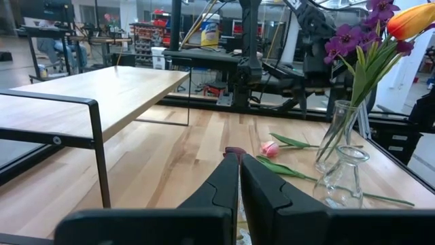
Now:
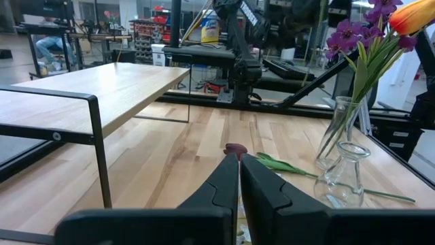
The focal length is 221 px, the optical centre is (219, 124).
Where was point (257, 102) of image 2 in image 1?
[257, 105]
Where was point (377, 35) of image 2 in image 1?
[375, 39]
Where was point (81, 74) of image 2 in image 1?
[81, 78]
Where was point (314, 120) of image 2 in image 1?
[313, 124]
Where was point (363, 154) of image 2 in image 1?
[363, 158]
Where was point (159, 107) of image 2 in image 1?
[159, 111]
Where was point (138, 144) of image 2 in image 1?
[137, 147]
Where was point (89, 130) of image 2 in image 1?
[89, 134]
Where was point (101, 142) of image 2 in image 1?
[101, 146]
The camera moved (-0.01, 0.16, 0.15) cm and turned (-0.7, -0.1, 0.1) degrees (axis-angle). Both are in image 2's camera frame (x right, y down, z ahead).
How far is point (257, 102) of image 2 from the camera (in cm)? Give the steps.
Match in image 1: (257, 105)
Lens distortion: small
Without the rotation = (257, 105) rotated by (0.7, 0.1, -0.1) degrees = (257, 102)
Disparity in x = 257 - 257 = 0 px, too small to triangulate
Estimated depth ≈ 77.1 cm
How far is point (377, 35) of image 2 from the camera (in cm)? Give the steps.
Match in image 1: (375, 39)
Lens distortion: small
Without the rotation = (375, 39) rotated by (0.7, 0.1, -0.1) degrees = (376, 36)
Disparity in x = 376 - 377 = -1 px, too small to triangulate
Estimated depth ≈ 30.6 cm
